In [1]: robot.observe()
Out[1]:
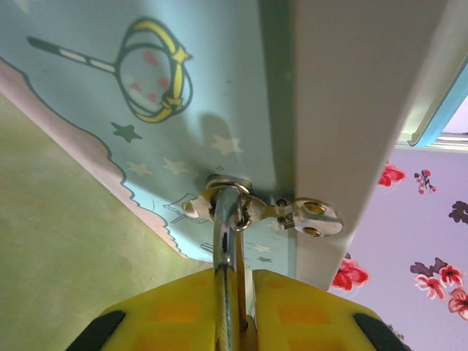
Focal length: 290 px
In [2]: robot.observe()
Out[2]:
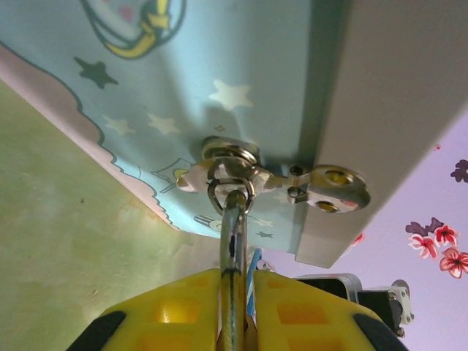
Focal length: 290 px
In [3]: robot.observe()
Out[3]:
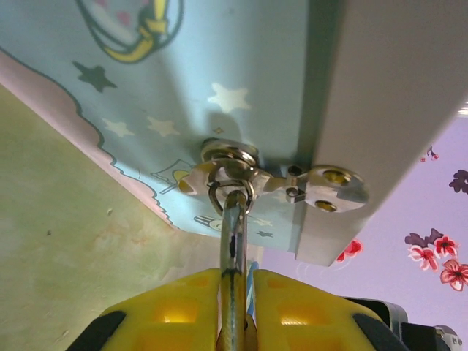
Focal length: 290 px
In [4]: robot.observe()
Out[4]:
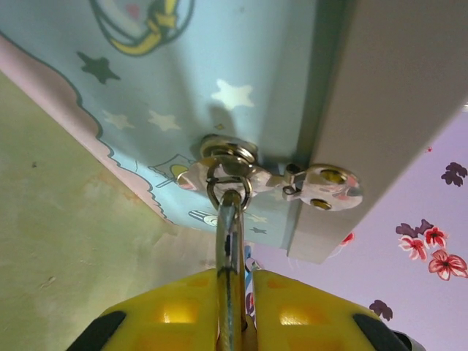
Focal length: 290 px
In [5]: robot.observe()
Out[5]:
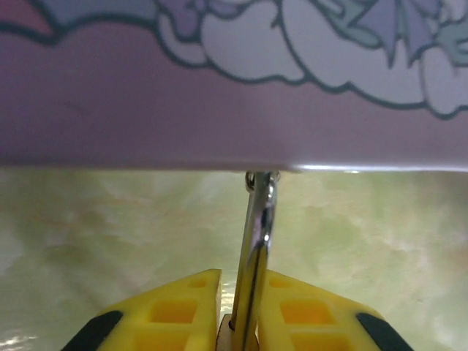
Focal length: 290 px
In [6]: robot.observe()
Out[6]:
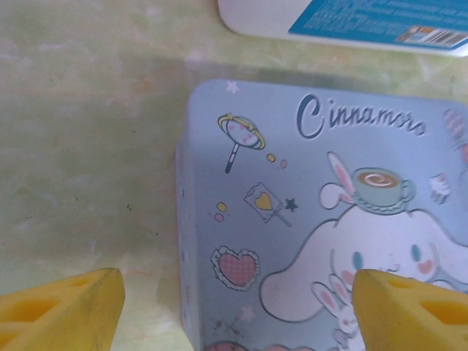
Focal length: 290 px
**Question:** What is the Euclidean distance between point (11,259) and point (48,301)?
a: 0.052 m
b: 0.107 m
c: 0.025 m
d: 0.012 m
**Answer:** b

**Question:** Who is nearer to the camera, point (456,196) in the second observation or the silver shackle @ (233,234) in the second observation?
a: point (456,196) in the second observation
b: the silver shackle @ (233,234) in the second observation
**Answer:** b

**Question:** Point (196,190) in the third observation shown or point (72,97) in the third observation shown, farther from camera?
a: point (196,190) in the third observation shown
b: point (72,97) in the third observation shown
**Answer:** a

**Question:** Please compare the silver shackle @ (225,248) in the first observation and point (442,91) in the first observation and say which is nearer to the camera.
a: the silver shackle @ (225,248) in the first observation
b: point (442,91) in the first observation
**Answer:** a

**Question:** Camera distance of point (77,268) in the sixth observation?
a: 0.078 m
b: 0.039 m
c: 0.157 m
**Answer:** c

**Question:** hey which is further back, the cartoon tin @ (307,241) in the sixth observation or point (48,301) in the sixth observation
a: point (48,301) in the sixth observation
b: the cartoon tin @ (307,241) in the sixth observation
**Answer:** b

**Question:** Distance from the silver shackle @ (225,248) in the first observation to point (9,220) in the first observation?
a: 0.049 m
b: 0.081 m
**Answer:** a

